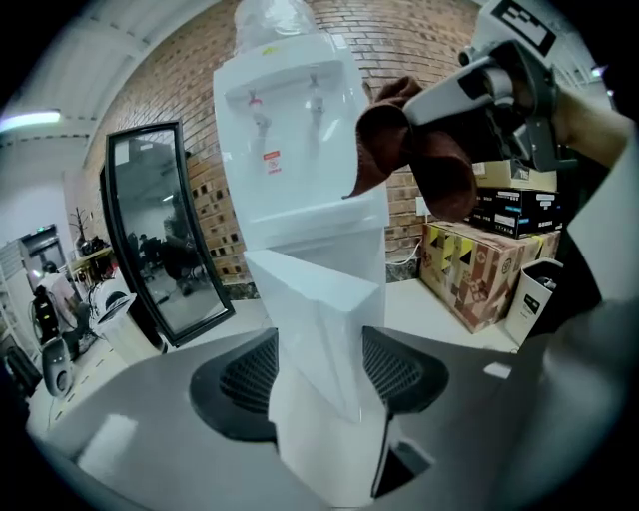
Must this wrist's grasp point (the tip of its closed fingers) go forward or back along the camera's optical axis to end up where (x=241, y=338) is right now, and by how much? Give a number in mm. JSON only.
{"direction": "back", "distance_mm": 40}

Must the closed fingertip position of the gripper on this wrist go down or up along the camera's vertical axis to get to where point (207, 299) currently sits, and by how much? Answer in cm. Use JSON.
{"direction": "down", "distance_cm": 17.8}

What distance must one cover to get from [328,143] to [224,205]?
0.67 metres

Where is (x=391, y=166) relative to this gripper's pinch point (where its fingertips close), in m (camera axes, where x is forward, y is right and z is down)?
(-0.009, 0.050, -0.123)

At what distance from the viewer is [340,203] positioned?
25.4 cm

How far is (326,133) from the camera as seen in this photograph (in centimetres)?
24.1

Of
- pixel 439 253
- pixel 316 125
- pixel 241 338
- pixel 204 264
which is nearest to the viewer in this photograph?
pixel 241 338

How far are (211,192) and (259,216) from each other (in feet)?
2.08

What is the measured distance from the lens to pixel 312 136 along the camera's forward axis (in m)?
0.24

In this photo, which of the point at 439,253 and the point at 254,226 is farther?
the point at 439,253

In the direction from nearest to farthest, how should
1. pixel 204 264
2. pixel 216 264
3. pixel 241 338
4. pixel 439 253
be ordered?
pixel 241 338 < pixel 439 253 < pixel 204 264 < pixel 216 264

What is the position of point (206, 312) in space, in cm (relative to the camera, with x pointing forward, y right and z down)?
(64.2, -57.3, 30.1)

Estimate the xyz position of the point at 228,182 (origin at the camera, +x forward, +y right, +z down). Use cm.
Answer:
(25.4, -17.6, -14.3)

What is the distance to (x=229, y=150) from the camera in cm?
23.5

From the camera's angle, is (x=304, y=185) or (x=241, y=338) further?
(x=304, y=185)

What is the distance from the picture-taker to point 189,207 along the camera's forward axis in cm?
53.1

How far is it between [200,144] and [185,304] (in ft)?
2.73

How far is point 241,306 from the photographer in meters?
0.79

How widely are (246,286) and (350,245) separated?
2.438 feet

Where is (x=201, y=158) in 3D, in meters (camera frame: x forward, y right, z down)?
(0.599, -0.620, -0.514)

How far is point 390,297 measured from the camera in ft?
2.13

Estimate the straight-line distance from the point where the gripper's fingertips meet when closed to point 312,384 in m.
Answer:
0.42

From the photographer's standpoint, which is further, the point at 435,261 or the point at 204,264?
the point at 204,264

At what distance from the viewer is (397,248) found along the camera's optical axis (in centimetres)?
69.7

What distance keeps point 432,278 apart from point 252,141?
0.81 m

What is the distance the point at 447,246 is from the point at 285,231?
0.57 meters

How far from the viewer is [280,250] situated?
0.33m
